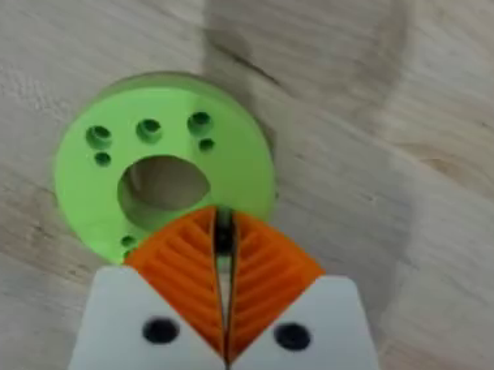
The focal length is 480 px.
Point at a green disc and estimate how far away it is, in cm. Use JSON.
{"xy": [163, 113], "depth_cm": 17.8}
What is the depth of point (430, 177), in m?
0.21
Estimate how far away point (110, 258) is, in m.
0.22
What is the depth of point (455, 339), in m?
0.27
